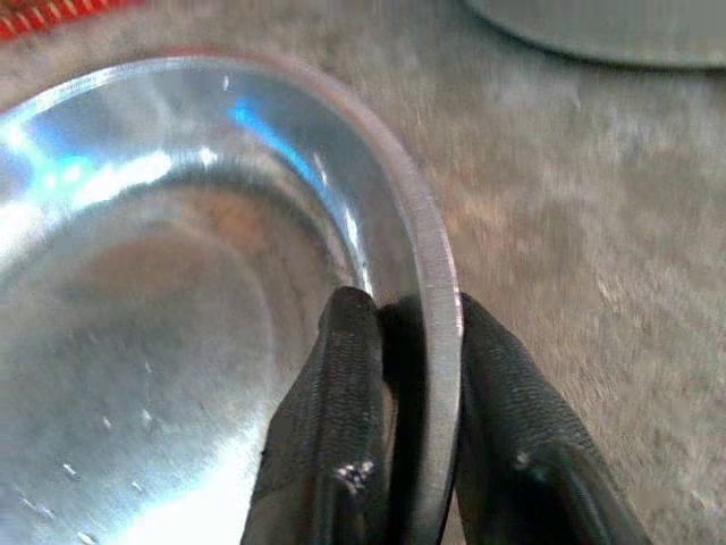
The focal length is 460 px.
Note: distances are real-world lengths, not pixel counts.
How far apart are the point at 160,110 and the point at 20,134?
4.5cm

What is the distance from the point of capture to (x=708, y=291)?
0.11m

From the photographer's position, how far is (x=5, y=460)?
11.6cm

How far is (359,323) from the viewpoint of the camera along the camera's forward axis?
0.08 meters

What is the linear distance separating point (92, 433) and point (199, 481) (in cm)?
3.4

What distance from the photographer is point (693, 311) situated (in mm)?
108

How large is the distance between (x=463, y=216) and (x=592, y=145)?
0.154 feet

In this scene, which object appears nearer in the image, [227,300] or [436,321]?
[436,321]

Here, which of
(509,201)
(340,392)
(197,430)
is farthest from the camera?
(509,201)

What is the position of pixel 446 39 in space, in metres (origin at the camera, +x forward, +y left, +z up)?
(0.176, -0.032, 0.088)

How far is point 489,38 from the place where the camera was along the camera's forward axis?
17.1 cm

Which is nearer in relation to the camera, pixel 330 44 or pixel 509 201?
pixel 509 201

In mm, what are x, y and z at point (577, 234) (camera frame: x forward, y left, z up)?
(124, -58, 9)

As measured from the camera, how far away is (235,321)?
123 mm

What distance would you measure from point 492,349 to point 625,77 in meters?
0.12

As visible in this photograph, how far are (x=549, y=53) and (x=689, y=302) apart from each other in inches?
3.91

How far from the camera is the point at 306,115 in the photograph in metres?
0.12

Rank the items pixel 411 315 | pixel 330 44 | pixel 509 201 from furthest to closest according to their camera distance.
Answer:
1. pixel 330 44
2. pixel 509 201
3. pixel 411 315

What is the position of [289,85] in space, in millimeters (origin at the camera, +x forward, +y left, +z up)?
(122, 20, 48)

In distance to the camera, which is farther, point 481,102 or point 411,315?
point 481,102

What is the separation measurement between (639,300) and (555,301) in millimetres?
20

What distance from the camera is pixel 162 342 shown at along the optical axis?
12.4cm

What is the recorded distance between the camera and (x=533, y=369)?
0.07m
